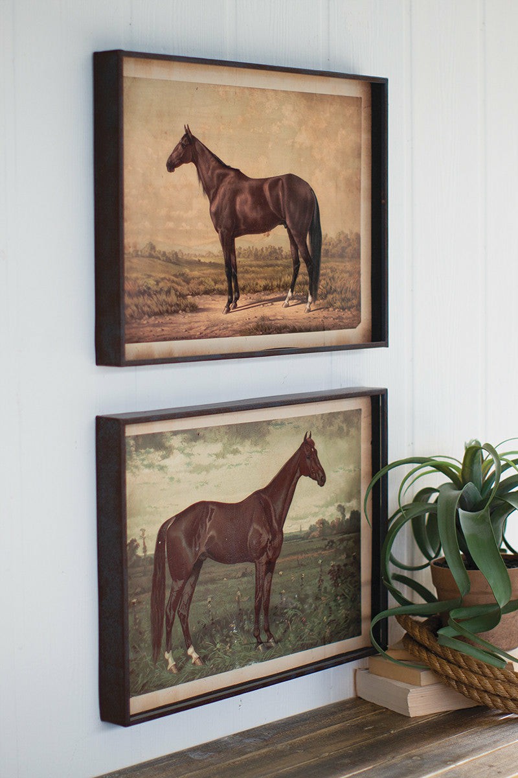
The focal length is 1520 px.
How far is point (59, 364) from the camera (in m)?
1.75
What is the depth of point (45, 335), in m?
1.74
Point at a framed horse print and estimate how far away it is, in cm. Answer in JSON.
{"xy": [234, 548], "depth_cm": 190.7}
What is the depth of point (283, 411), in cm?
194.6
